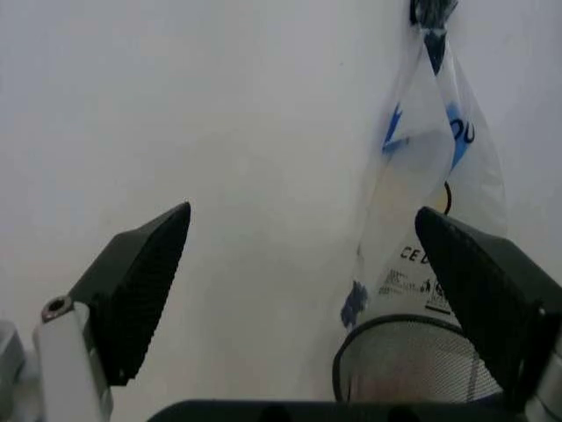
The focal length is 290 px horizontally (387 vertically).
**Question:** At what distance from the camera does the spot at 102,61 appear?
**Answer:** 33.2 centimeters

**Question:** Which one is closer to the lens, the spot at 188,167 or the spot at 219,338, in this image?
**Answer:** the spot at 188,167

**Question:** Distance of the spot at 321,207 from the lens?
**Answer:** 42.7 centimeters

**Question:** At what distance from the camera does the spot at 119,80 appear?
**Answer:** 34.0 centimeters

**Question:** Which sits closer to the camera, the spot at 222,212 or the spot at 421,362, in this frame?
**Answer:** the spot at 222,212

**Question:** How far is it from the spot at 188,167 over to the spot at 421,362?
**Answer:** 43.8 centimeters

